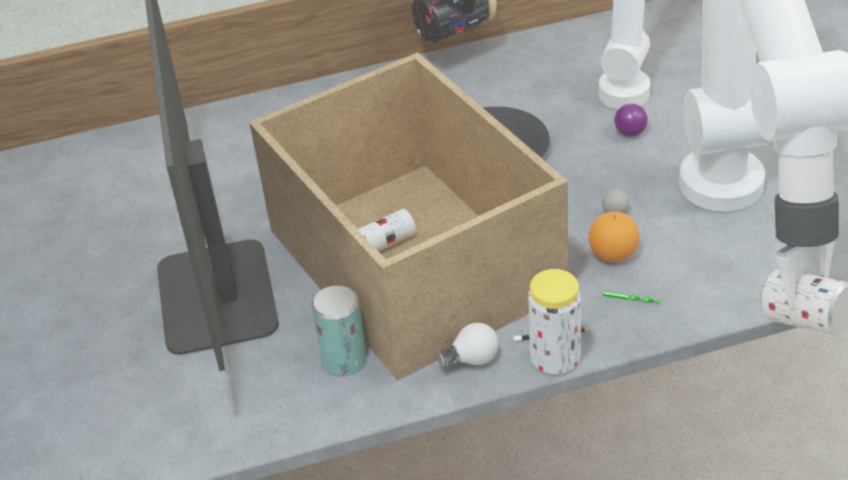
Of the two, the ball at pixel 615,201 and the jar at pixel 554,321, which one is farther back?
The ball
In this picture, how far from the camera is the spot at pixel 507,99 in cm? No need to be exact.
240 centimeters
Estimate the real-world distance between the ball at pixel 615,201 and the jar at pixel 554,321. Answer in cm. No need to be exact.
36 centimeters
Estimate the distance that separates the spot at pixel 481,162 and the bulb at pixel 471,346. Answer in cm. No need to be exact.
32 centimeters
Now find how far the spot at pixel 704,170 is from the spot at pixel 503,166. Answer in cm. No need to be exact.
35 centimeters
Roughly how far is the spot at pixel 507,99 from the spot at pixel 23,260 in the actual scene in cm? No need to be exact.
87 centimeters
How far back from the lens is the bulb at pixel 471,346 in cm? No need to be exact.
190 centimeters
